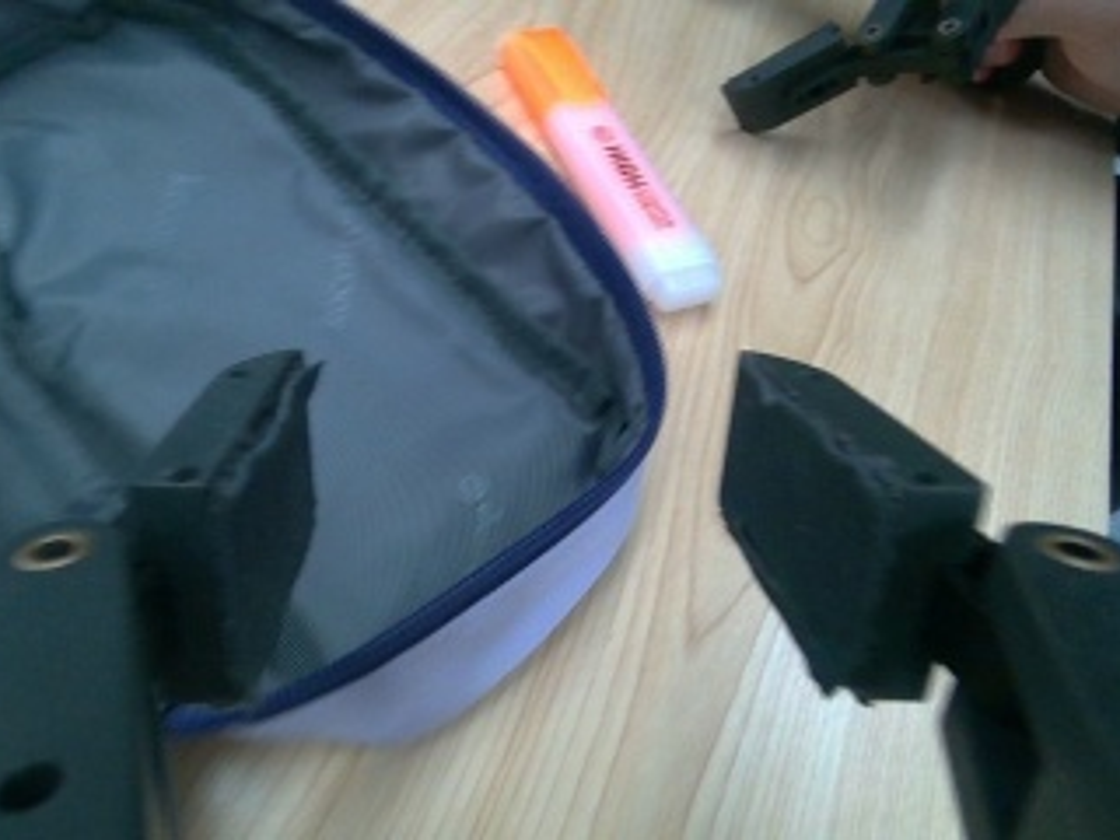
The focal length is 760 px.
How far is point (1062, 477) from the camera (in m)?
0.220
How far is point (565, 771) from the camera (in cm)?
16.0
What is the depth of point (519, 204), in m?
0.204
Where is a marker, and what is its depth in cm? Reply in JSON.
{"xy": [670, 260], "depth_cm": 21.8}
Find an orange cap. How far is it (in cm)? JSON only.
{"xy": [547, 68], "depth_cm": 25.4}
